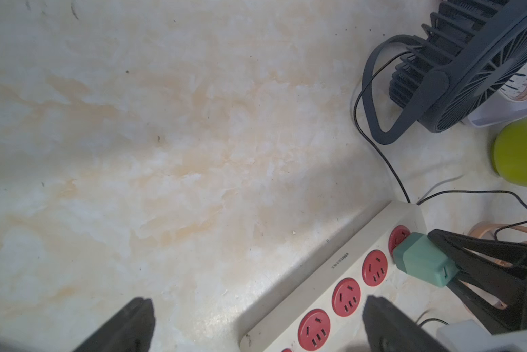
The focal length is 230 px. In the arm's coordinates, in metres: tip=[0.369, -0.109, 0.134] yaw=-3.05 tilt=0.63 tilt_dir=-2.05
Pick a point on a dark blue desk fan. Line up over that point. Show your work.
Dark blue desk fan: at (468, 60)
Spot straight below the gripper: (202, 237)
Gap right in the image ≈ 0.194 m
Gap up in the image ≈ 0.138 m
Image right, in the arm's axes = (cos(yaw), sin(yaw)) = (cos(-3.05), sin(-3.05)) = (-0.996, -0.091)
Image up, in the arm's axes = (-sin(yaw), cos(yaw)) = (0.091, -0.996)
Move = gap right · image right + gap up · image up = 0.194 · (-0.996, -0.091) + 0.138 · (0.091, -0.996) = (-0.181, -0.155) m
Target = tip + move = (0.369, -0.109) + (-0.181, -0.155) = (0.188, -0.264) m
Length of the move = √((-0.181)² + (-0.155)²) = 0.238 m
Lined up to begin with (within 0.02 m)? 0.238 ≥ 0.02, so no
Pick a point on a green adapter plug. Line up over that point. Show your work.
Green adapter plug: at (422, 258)
Spot straight below the gripper: (202, 237)
Gap right in the image ≈ 0.200 m
Gap up in the image ≈ -0.022 m
Image right, in the arm's axes = (cos(yaw), sin(yaw)) = (cos(-3.05), sin(-3.05)) = (-0.996, -0.091)
Image up, in the arm's axes = (-sin(yaw), cos(yaw)) = (0.091, -0.996)
Move = gap right · image right + gap up · image up = 0.200 · (-0.996, -0.091) + (-0.022) · (0.091, -0.996) = (-0.201, 0.004) m
Target = tip + move = (0.369, -0.109) + (-0.201, 0.004) = (0.168, -0.105) m
Length of the move = √((-0.201)² + 0.004²) = 0.201 m
Lined up to begin with (within 0.02 m)? 0.201 ≥ 0.02, so no
